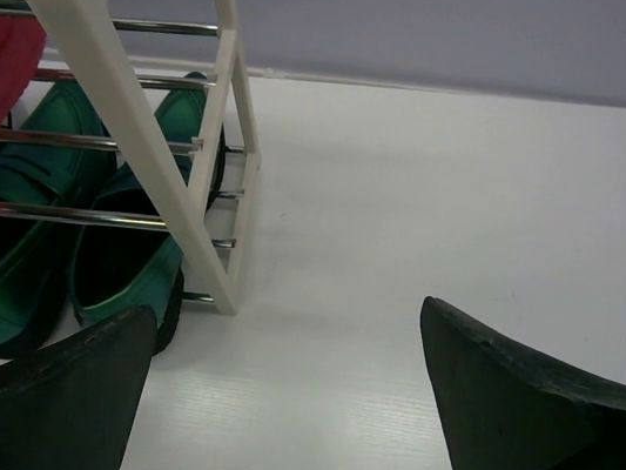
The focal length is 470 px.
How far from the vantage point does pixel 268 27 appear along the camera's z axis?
1.774ft

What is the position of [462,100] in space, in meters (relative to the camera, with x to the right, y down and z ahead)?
(0.182, -0.164, 0.575)

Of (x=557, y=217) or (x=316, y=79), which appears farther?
(x=316, y=79)

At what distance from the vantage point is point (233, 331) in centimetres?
45.2

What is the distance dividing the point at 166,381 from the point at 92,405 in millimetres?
355

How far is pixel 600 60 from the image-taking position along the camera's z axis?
0.53 meters

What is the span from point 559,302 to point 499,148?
0.19 meters

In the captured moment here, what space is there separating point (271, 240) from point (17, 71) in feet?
0.88

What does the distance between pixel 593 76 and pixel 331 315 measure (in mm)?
414

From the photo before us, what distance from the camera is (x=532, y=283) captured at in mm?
478

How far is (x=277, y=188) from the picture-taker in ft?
1.71

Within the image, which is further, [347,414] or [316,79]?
[316,79]

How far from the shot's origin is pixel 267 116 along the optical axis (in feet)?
1.84

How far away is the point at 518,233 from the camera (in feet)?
1.65

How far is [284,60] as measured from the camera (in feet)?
1.90

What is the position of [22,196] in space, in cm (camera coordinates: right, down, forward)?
(-24.5, -3.2, 38.4)

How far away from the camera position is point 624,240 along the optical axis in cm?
50.0

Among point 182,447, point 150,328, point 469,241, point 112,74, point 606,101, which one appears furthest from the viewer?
point 606,101

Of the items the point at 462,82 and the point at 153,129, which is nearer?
the point at 153,129

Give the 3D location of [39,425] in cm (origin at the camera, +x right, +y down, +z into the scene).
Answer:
(-5.0, 3.5, 8.2)

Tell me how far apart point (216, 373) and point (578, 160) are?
467 millimetres

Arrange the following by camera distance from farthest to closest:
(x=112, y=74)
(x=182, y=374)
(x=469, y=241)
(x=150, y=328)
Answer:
(x=469, y=241) > (x=182, y=374) > (x=112, y=74) > (x=150, y=328)

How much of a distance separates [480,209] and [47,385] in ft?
1.61
